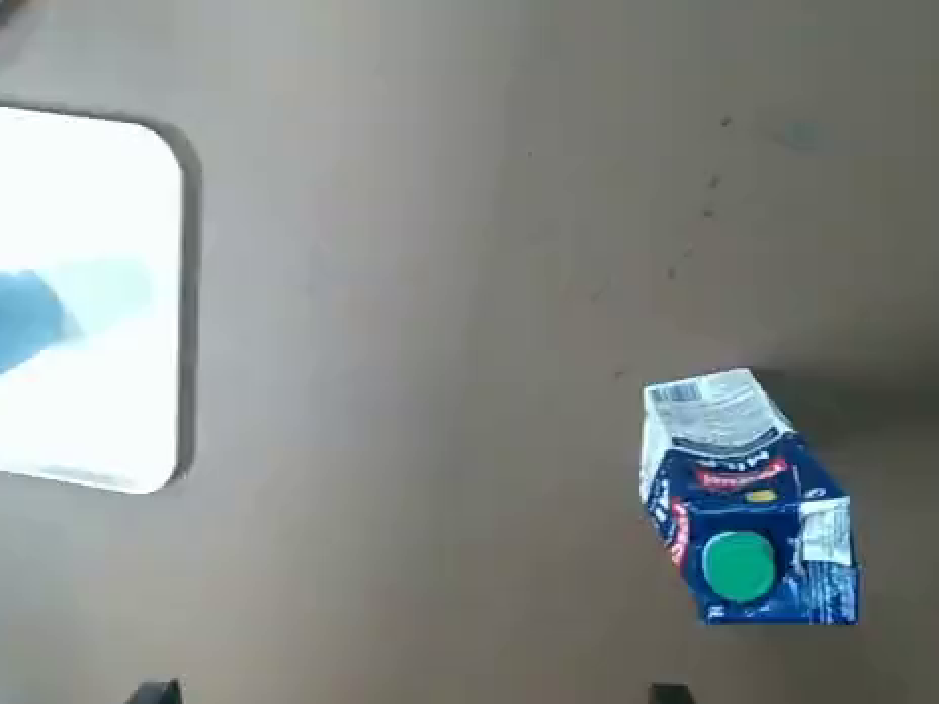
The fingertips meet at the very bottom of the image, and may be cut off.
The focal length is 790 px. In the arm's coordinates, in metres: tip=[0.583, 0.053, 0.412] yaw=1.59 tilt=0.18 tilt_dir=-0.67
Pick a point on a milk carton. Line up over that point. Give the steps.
Milk carton: at (747, 504)
Going straight down, the gripper lands at: (520, 350)
Offset right in the image ≈ 0.114 m
Offset up in the image ≈ -0.039 m
Image right, in the arm's axes = (cos(yaw), sin(yaw)) = (cos(1.59), sin(1.59)) = (-0.019, 1.000)
Image up, in the arm's axes = (-sin(yaw), cos(yaw)) = (-1.000, -0.019)
Move = offset right × image right + offset up × image up = 0.114 × (-0.019, 1.000) + (-0.039) × (-1.000, -0.019) = (0.037, 0.115) m
New position = tip + move = (0.583, 0.053) + (0.037, 0.115) = (0.620, 0.168) m
Distance to move = √(0.037² + 0.115²) = 0.121 m
Lined up before moving (within 0.02 m)? 0.121 ≥ 0.02, so no
